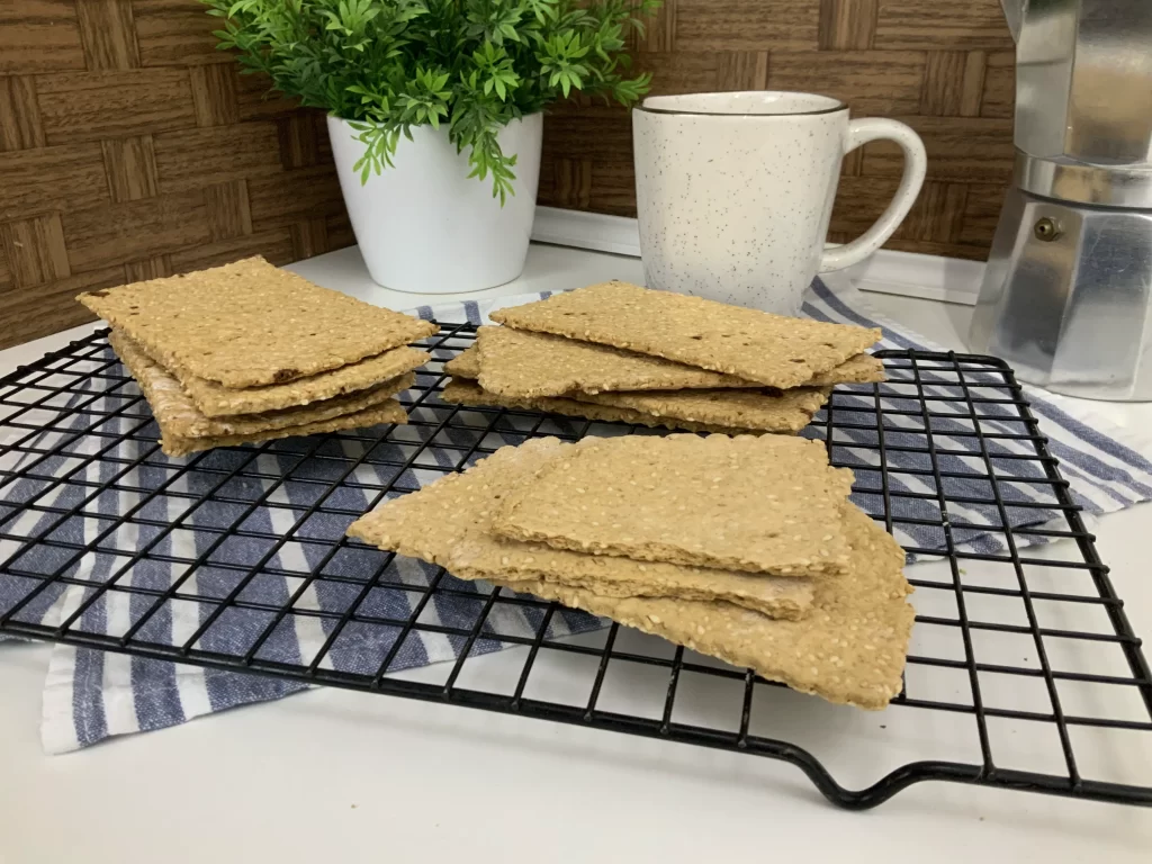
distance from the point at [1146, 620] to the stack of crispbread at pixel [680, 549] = 14.7 centimeters
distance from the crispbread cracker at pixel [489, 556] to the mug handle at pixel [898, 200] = 27.4 centimeters
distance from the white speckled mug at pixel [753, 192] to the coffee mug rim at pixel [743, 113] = 4.1 centimeters
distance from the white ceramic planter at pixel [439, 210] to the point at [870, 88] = 20.0 centimeters
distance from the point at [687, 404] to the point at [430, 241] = 20.2 centimeters
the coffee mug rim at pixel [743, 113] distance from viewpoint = 55.9 centimeters
